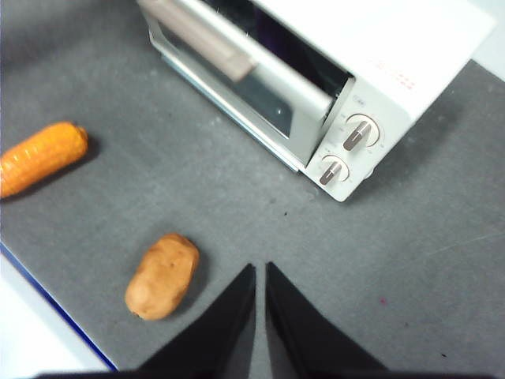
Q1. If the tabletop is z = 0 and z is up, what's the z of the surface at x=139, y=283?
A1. It's 5.3 centimeters up.

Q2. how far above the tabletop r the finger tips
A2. The drop is 29.6 centimeters.

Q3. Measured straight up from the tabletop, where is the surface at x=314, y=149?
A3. It's 7.5 centimeters up.

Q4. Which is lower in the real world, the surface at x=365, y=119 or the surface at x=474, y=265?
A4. The surface at x=474, y=265 is lower.

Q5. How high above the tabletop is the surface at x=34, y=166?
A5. It's 3.2 centimeters up.

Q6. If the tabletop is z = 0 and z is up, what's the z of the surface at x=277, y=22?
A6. Its height is 19.8 centimeters.

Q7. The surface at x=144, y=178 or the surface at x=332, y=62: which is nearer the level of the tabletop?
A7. The surface at x=144, y=178 is lower.

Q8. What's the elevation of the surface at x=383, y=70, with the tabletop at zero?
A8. Its height is 20.6 centimeters.

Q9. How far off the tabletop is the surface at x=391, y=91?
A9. Its height is 20.5 centimeters.

